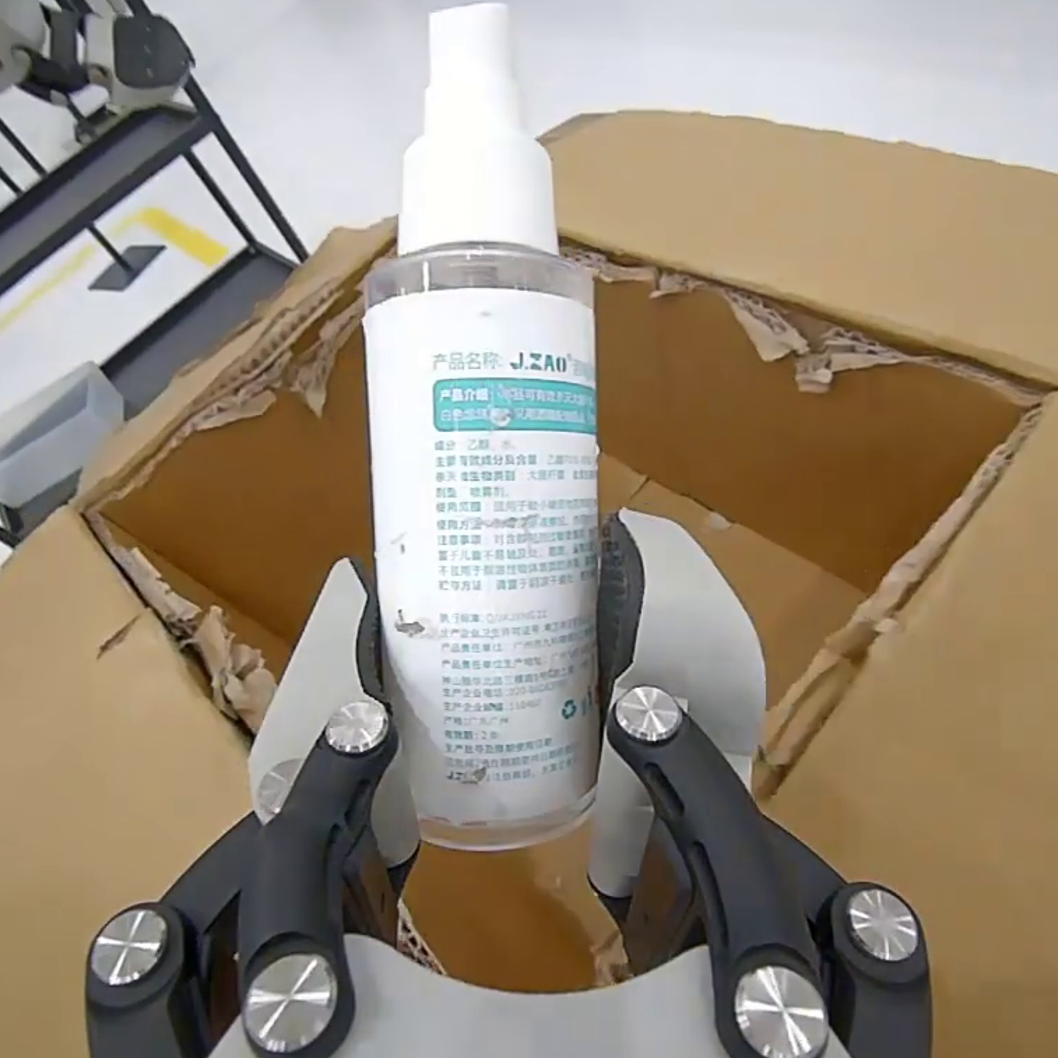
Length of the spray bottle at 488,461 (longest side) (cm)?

14.0 cm, roughly.

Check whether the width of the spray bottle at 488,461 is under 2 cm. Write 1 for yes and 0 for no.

0

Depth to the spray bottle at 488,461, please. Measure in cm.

About 9.7 cm.

